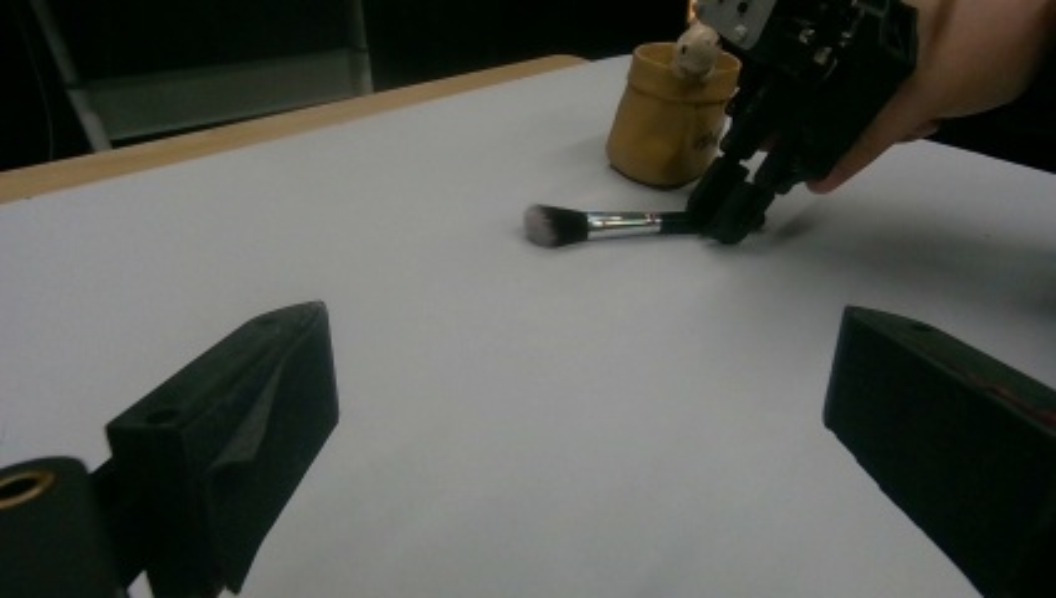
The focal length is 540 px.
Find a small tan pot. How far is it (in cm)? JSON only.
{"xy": [668, 120], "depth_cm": 34.8}
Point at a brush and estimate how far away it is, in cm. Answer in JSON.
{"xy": [559, 227], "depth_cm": 30.5}
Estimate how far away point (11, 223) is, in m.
0.285
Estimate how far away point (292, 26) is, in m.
1.529
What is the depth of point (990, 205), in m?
0.401
